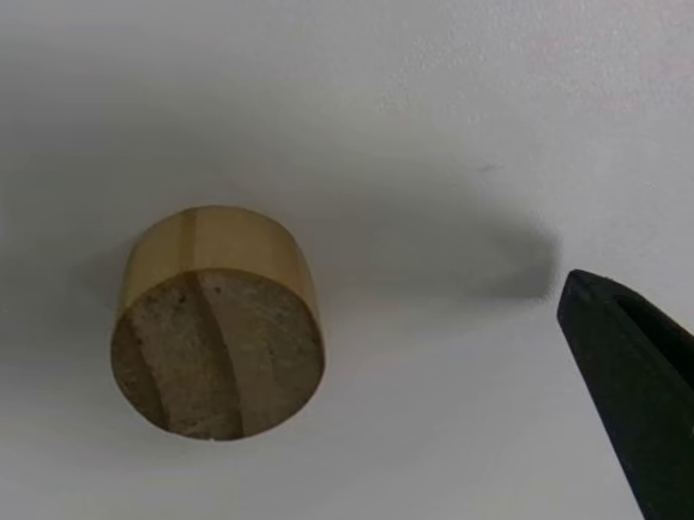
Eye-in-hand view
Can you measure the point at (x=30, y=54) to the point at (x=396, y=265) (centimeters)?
roughly 6.8 centimeters
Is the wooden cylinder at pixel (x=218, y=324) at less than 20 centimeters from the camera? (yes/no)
yes
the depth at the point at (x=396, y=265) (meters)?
roughly 0.135 meters
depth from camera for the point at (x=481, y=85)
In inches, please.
roughly 4.8 inches
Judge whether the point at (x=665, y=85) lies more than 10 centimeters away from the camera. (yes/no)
yes
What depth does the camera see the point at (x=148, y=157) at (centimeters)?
roughly 11.9 centimeters
